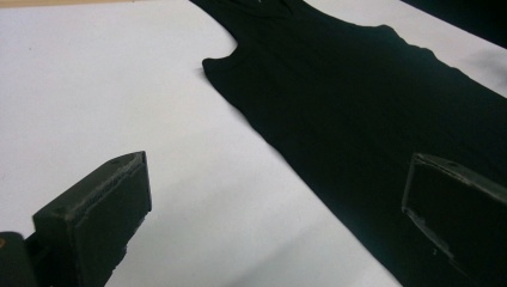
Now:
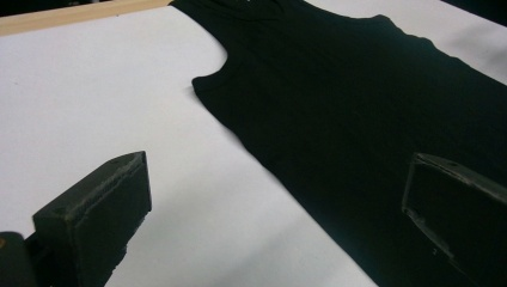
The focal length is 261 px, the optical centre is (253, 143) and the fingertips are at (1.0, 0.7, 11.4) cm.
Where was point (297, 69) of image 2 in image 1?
[304, 63]
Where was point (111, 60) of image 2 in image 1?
[125, 38]
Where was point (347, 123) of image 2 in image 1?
[350, 113]
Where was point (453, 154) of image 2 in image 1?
[454, 153]
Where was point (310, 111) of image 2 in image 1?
[315, 100]
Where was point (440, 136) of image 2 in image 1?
[440, 134]
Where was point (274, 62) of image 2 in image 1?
[282, 54]
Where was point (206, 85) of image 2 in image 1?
[216, 67]
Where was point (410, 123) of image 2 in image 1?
[411, 119]
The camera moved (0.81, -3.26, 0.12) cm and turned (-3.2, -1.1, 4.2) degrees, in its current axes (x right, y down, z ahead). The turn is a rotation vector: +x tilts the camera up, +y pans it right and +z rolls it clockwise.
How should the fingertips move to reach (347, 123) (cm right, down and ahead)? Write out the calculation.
In image 1: (350, 113)
Lens distortion: small
Without the rotation = (350, 113) rotated by (3.2, 1.1, -4.2) degrees = (354, 91)
Shift in y = 91 - 123 = -32 px
Pixels from centre = 91 - 143 = -52 px
Depth = (focal length * move down - pixels from centre * move ahead) / shift = (261 * (-3.26) - (-52) * 0.12) / (-32) = (-850.86 - (-6.24)) / (-32) = -844.62 / (-32) = 26.4 cm
Right of the camera = (x - centre x) * depth / focal length = (347 - 253) * 26.4 / 261 = 9.5 cm
Down from the camera = (y - centre y) * depth / focal length = (123 - 143) * 26.4 / 261 = -2.0 cm
Offset = (right, down, depth) - fingertips = (9.5, -2.0, 26.4) - (1.0, 0.7, 11.4) = (8.5, -2.7, 15.0) cm
Between the fingers? no
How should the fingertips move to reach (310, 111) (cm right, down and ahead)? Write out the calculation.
In image 1: (315, 100)
Lens distortion: small
Without the rotation = (315, 100) rotated by (3.2, 1.1, -4.2) degrees = (317, 80)
Shift in y = 80 - 111 = -31 px
Pixels from centre = 80 - 143 = -63 px
Depth = (focal length * move down - pixels from centre * move ahead) / shift = (261 * (-3.26) - (-63) * 0.12) / (-31) = (-850.86 - (-7.56)) / (-31) = -843.3 / (-31) = 27.2 cm
Right of the camera = (x - centre x) * depth / focal length = (310 - 253) * 27.2 / 261 = 5.9 cm
Down from the camera = (y - centre y) * depth / focal length = (111 - 143) * 27.2 / 261 = -3.3 cm
Offset = (right, down, depth) - fingertips = (5.9, -3.3, 27.2) - (1.0, 0.7, 11.4) = (4.9, -4.0, 15.8) cm
Between the fingers? no
